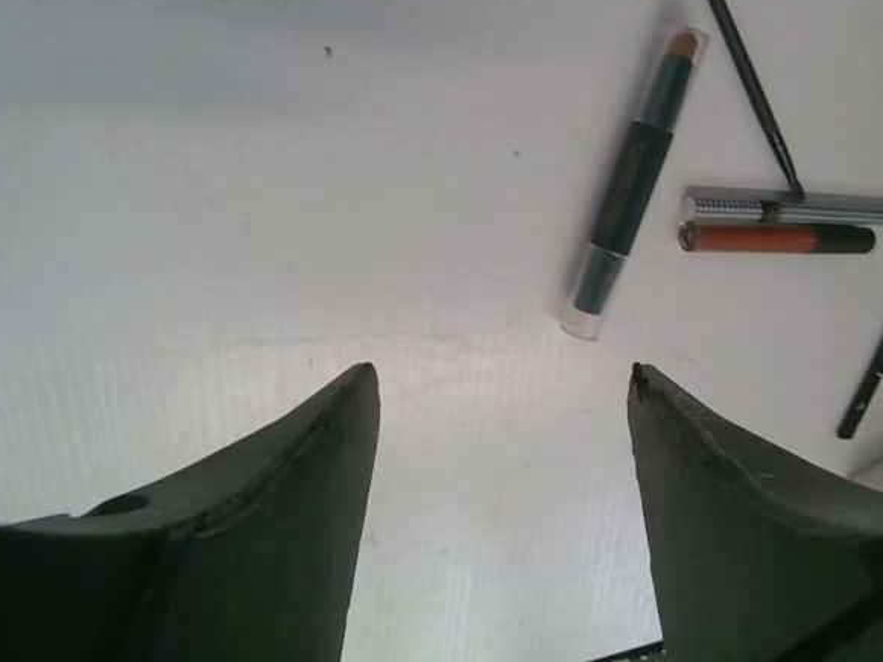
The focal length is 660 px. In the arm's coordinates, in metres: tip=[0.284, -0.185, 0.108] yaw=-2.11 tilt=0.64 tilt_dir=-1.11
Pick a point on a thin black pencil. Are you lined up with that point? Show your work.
Thin black pencil: at (857, 407)
Where the gripper would land if it went straight down: (402, 262)
Offset right in the image: about 0.248 m
Offset up in the image: about -0.113 m
Image right, in the arm's axes = (cos(yaw), sin(yaw)) = (cos(-2.11), sin(-2.11)) = (-0.513, -0.858)
Image up, in the arm's axes = (-sin(yaw), cos(yaw)) = (0.858, -0.513)
Move = offset right * image right + offset up * image up = 0.248 * (-0.513, -0.858) + (-0.113) * (0.858, -0.513) = (-0.224, -0.155) m
Goal = tip + move = (0.284, -0.185) + (-0.224, -0.155) = (0.060, -0.340) m
Length of the move = sqrt((-0.224)^2 + (-0.155)^2) = 0.272 m
Lined up (within 0.02 m)? 0.272 >= 0.02, so no
